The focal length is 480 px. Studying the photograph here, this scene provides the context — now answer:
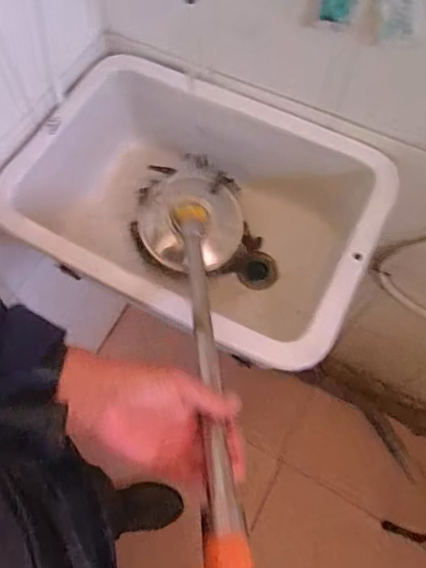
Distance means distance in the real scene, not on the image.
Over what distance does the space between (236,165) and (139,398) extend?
1.818 ft

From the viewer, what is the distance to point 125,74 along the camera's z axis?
753 millimetres

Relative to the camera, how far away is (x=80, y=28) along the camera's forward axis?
743 mm

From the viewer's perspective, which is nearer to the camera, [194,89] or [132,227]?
[194,89]

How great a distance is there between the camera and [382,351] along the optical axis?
1241 millimetres

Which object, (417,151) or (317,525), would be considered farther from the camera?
(317,525)

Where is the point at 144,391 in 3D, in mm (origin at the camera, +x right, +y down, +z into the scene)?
(-56, 85, 394)

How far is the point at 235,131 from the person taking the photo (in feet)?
2.564

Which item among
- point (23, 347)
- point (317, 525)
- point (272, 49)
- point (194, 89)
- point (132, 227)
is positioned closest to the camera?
point (23, 347)

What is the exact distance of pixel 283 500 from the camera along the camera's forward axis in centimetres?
133.2

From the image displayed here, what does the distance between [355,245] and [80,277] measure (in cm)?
45.5

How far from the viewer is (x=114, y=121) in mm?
819

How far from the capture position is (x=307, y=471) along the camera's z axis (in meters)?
1.354

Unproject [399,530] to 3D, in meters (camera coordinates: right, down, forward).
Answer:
(0.441, 0.584, 1.240)

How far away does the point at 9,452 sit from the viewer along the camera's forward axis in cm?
32.7

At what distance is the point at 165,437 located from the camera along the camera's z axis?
0.409 m

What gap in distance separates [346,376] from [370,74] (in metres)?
0.934

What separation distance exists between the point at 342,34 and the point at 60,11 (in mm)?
438

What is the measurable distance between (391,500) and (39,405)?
1177mm

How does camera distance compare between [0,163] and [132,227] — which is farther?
[132,227]

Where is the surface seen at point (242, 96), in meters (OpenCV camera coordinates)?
(0.044, -0.292, 0.732)

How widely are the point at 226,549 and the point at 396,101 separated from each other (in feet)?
1.835

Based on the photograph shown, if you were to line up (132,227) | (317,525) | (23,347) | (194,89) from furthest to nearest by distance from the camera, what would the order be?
(317,525), (132,227), (194,89), (23,347)
